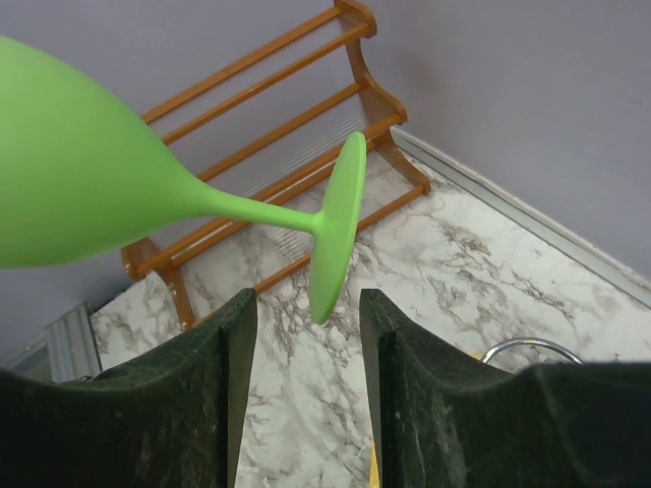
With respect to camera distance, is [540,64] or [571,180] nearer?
[540,64]

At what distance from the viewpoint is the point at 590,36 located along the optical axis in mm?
407

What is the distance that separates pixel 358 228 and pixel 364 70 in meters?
0.26

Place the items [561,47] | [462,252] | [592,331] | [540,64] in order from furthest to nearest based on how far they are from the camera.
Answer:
[462,252] > [592,331] > [540,64] > [561,47]

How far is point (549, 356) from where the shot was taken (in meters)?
0.51

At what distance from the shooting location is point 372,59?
0.78m

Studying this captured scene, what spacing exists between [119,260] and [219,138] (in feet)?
1.10

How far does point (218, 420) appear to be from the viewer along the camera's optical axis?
0.09m

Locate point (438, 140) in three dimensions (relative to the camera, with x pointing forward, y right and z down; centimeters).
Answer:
(76.2, 21.3, -20.1)

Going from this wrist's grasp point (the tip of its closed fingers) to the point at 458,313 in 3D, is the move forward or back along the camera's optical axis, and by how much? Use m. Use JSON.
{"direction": "forward", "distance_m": 0.430}

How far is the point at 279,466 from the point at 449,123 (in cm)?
60.6

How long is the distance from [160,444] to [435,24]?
0.66 m

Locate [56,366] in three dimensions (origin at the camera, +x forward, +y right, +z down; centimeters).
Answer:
(74.9, -51.3, 22.8)

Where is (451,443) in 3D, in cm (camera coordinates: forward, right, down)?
(5.8, 1.8, 2.9)

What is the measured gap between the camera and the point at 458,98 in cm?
64.1

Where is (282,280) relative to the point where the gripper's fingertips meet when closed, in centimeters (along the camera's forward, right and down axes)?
(55.1, -7.2, 4.1)

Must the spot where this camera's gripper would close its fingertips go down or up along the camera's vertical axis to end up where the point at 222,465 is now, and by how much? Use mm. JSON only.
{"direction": "down", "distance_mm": 36}

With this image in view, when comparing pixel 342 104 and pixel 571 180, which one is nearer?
pixel 571 180

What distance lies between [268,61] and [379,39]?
0.24 m

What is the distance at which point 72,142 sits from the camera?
0.405 feet

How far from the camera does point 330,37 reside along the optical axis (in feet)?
2.05

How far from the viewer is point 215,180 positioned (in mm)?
727

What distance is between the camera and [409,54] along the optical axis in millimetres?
678

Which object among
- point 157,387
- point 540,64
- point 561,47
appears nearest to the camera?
point 157,387

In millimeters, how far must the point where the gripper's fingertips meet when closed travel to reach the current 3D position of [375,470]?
422

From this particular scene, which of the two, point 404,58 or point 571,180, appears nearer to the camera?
point 571,180

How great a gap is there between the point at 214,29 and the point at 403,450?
0.74 meters
